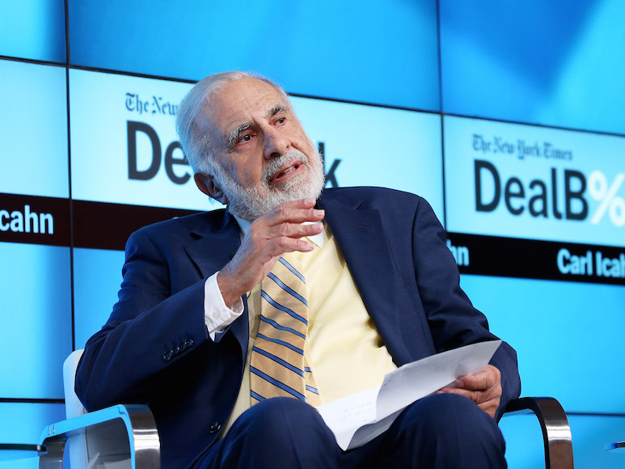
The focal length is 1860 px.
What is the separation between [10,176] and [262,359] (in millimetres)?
2517

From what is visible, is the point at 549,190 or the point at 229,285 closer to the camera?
the point at 229,285

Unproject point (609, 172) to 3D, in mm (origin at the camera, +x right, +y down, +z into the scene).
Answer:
(1301, -271, 8161)

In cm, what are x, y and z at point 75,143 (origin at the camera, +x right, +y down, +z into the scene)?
(-82, -32, 646)

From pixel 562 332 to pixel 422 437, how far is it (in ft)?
15.8

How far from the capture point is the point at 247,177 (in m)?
4.56

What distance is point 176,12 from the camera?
7.03 metres

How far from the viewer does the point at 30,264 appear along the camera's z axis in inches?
243

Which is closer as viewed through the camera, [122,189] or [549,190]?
[122,189]

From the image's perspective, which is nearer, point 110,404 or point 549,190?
point 110,404

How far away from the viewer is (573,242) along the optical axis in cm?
786

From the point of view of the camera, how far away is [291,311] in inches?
157

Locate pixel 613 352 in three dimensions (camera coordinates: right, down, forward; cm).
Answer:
(128, 50, 794)

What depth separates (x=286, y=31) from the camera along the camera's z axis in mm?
7328

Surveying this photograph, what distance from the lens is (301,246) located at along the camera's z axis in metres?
3.53

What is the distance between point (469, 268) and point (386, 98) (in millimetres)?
779

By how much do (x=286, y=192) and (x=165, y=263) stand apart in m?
0.37

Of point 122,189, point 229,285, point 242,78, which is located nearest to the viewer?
point 229,285

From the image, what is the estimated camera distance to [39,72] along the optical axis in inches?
253

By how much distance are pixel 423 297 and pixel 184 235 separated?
0.59m

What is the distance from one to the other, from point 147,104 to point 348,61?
112 centimetres

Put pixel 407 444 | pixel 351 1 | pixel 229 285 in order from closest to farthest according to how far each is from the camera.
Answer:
pixel 407 444 → pixel 229 285 → pixel 351 1

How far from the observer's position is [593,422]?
7.67 meters
